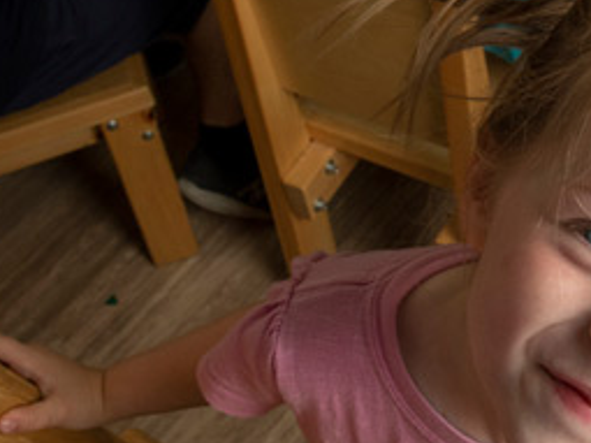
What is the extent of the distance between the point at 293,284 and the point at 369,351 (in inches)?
3.4

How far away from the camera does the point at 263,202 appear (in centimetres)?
169

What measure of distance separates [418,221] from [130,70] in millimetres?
436

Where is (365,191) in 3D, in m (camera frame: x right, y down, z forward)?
(0.10, -0.04, 1.71)

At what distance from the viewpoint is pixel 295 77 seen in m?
1.34

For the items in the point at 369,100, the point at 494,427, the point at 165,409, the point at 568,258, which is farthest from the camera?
the point at 369,100

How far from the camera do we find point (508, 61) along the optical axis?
3.93 ft

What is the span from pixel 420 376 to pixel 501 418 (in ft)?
0.46

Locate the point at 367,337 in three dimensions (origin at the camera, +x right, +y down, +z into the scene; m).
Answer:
(0.05, 0.07, 0.78)

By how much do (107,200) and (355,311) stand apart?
1.03 metres

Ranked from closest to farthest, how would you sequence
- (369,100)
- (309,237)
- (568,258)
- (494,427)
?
1. (568,258)
2. (494,427)
3. (369,100)
4. (309,237)

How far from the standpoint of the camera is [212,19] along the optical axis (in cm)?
163

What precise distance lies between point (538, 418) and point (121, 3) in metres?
0.99

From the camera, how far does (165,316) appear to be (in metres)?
1.62

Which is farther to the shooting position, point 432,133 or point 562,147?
point 432,133

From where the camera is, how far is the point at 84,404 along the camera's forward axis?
83cm

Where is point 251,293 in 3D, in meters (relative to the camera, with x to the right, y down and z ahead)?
(-0.06, 0.09, 1.63)

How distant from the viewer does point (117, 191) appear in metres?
1.78

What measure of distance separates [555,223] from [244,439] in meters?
0.97

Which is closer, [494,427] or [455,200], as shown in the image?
[494,427]

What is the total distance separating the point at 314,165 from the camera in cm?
148

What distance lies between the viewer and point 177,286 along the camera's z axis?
1655mm

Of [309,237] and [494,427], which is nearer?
[494,427]
